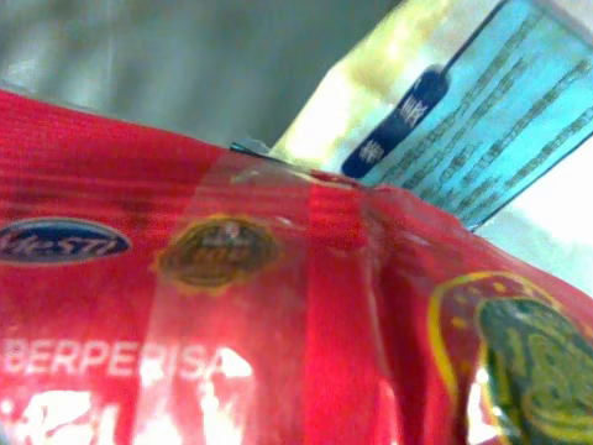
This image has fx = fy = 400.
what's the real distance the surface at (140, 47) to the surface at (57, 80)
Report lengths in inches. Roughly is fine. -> 1
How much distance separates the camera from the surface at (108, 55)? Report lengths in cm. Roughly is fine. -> 10
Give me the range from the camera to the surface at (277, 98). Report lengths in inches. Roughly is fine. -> 4
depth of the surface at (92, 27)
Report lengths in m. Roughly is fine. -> 0.10
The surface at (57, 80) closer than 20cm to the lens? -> yes
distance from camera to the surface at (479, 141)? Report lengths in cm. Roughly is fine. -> 10
